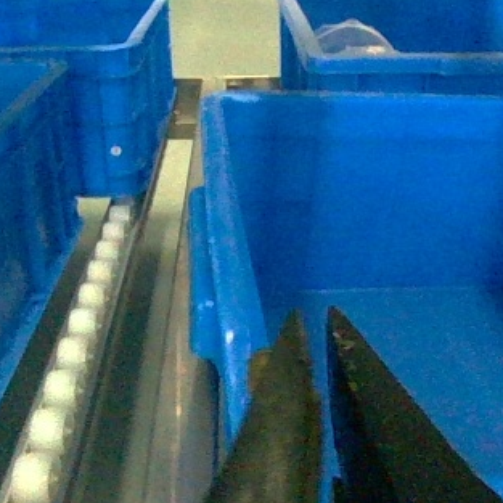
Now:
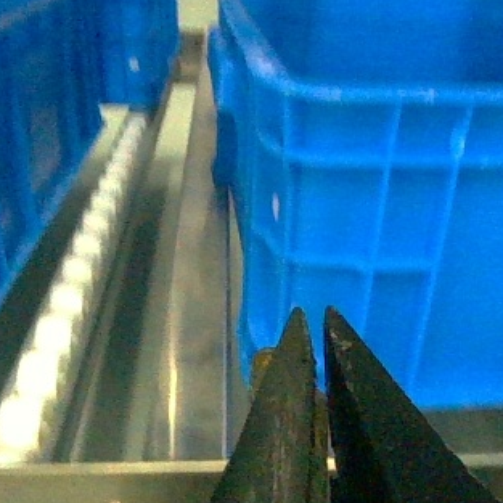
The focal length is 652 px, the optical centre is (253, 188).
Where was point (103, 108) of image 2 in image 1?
[82, 204]
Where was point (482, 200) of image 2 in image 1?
out of view
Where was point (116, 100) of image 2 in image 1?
[97, 192]
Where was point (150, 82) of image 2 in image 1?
[135, 169]
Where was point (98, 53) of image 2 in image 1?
[75, 141]
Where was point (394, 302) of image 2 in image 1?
out of view
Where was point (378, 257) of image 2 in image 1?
out of view
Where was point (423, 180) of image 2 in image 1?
out of view
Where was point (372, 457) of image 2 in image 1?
on the gripper
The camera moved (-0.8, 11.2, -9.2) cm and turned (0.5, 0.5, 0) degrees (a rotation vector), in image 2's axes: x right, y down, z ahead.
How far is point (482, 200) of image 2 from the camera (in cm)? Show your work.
Match in image 1: out of view, so can't triangulate
Estimated depth ≈ 26.6 cm
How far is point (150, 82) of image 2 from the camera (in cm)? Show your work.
Match in image 1: (135, 169)
Lens distortion: small
Without the rotation = (135, 169) rotated by (-0.5, -0.5, 0) degrees = (129, 175)
Parallax in y = 175 − 82 = 93 px
Pixels from centre = 175 − 188 = -13 px
Depth = (focal length × move down − pixels from centre × move ahead) ÷ parallax = (652 × 11.2 − (-13) × (-9.2)) ÷ 93 = (7302.4 − 119.6) ÷ 93 = 7182.8 ÷ 93 = 77.2 cm
